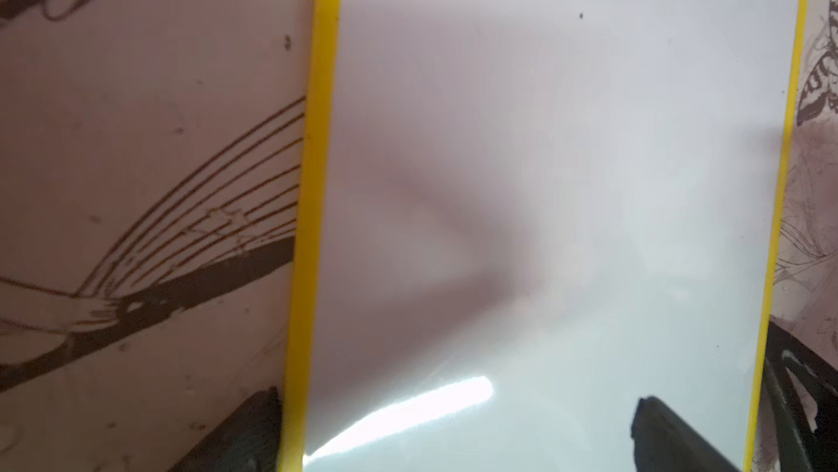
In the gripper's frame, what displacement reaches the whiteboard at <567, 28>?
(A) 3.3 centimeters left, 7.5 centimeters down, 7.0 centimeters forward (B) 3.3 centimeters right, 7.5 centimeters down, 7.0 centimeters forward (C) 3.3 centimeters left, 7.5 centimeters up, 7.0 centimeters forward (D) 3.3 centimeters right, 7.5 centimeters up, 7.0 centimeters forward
(D) 3.3 centimeters right, 7.5 centimeters up, 7.0 centimeters forward

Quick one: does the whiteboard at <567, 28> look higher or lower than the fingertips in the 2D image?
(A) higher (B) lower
(A) higher

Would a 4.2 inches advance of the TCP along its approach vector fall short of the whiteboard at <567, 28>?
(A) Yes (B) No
(B) No

